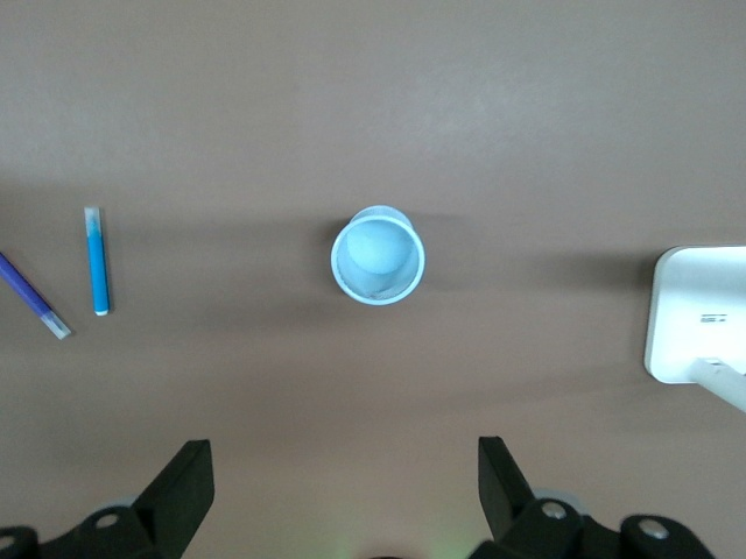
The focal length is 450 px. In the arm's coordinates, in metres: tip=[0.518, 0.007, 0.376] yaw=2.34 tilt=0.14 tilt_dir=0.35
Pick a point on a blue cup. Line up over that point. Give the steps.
Blue cup: pixel (377, 250)
Going straight down, the gripper lands at: (382, 254)
Offset right in the image ≈ -0.006 m
Offset up in the image ≈ 0.004 m
Image right, in the arm's axes = (cos(yaw), sin(yaw)) = (cos(2.34), sin(2.34)) = (-0.696, 0.718)
Image up, in the arm's axes = (-sin(yaw), cos(yaw)) = (-0.718, -0.696)
Move = offset right * image right + offset up * image up = -0.006 * (-0.696, 0.718) + 0.004 * (-0.718, -0.696) = (0.001, -0.007) m
New position = tip + move = (0.518, 0.007) + (0.001, -0.007) = (0.519, 0.000) m
Distance to move = sqrt(0.001^2 + (-0.007)^2) = 0.007 m
Lined up to begin with (within 0.02 m)? 0.007 < 0.02, so yes
